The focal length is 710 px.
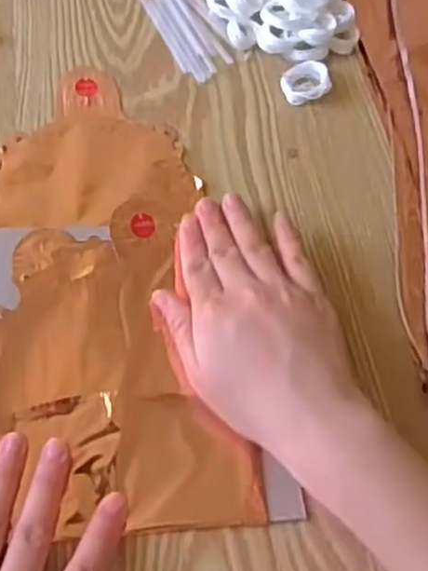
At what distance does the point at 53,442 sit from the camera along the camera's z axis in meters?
0.38

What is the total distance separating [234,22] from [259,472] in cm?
29.4

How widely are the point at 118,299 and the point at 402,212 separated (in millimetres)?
190

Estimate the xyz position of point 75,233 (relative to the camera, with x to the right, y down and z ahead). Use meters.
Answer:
(-0.082, -0.031, 0.421)

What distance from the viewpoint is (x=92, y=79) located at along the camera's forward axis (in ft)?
1.53

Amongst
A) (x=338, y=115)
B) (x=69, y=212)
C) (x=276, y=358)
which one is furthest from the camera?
(x=338, y=115)

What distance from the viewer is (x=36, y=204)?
425mm

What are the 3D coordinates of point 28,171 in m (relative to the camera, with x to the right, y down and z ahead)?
(-0.116, -0.070, 0.432)

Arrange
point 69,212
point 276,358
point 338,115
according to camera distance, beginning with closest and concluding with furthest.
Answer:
point 276,358
point 69,212
point 338,115

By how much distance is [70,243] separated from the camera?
0.42 meters

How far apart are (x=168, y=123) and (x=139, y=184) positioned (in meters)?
0.05

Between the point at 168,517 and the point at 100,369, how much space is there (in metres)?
0.08

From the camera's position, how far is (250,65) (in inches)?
19.37

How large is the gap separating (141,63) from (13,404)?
24.1cm

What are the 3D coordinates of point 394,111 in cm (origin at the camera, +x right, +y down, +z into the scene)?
(12.2, -12.0, 49.8)

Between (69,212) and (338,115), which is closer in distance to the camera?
(69,212)

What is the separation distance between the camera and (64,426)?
0.39 metres

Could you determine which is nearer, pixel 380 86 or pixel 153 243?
pixel 153 243

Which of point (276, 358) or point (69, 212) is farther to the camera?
point (69, 212)

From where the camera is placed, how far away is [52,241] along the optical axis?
41.6 cm

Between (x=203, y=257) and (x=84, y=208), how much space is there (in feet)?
0.26

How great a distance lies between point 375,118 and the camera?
496 millimetres

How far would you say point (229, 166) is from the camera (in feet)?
1.52
